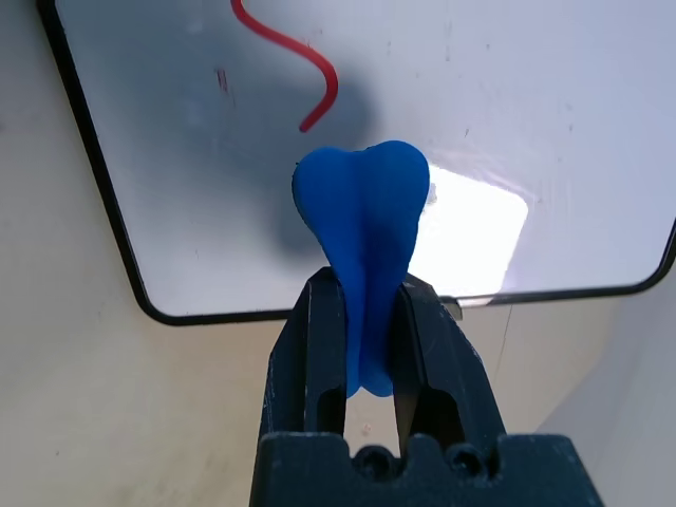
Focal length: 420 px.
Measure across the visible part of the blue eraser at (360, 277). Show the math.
Actual size ~ 6.7 cm
Endpoints: (360, 150), (360, 387)
Apparent size = 387 - 150 = 237 px
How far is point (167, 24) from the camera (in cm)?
12.3
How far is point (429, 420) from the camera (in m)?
0.08
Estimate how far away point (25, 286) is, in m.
0.14
